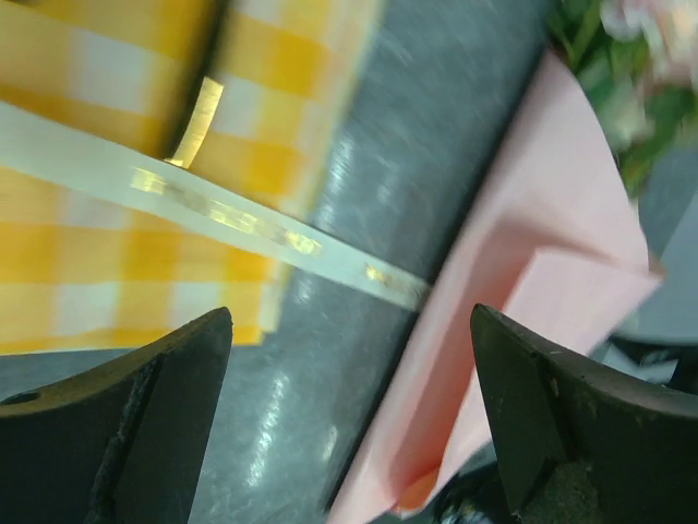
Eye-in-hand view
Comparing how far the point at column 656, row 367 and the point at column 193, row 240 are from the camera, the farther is the point at column 656, row 367.
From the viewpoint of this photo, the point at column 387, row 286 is 32.6 cm away.
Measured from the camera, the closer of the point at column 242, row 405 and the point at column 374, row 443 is the point at column 242, row 405.
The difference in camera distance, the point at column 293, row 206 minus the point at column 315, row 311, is -5.1 cm.
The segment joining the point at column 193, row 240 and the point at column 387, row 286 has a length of 15.5 cm.
